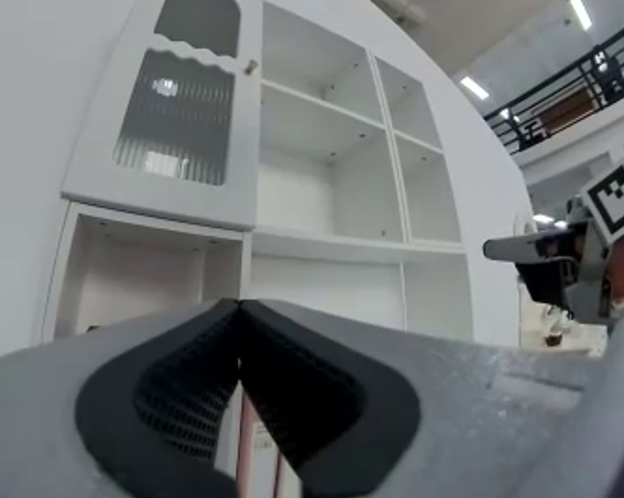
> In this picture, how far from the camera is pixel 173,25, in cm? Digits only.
39.3
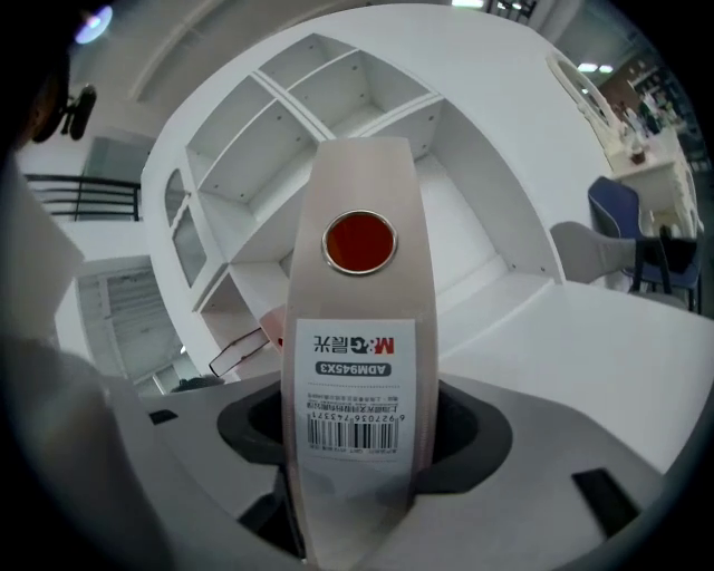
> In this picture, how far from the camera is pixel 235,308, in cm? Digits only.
62.3
